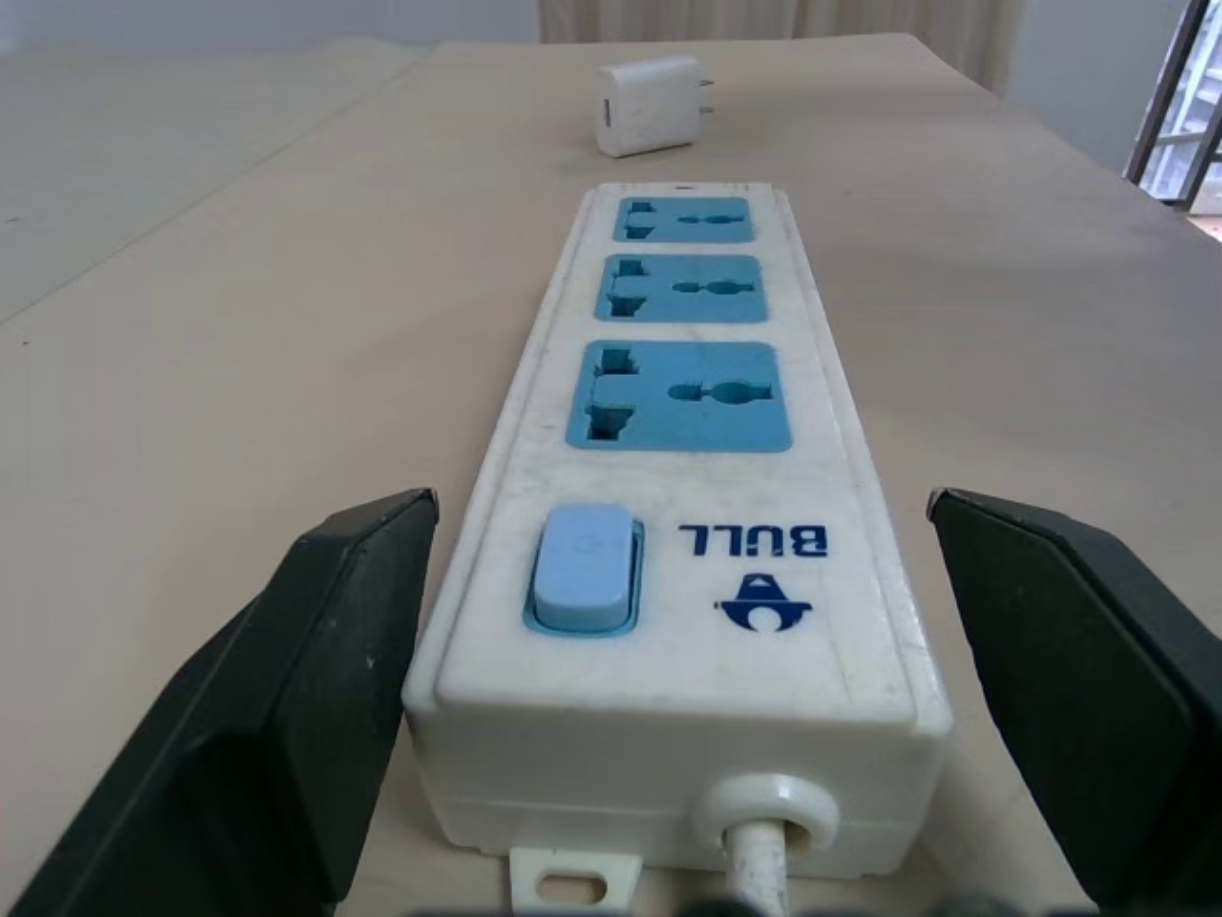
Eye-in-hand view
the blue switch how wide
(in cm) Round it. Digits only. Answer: 1
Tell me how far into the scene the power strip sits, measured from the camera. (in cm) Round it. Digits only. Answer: 8
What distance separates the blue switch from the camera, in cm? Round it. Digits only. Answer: 8
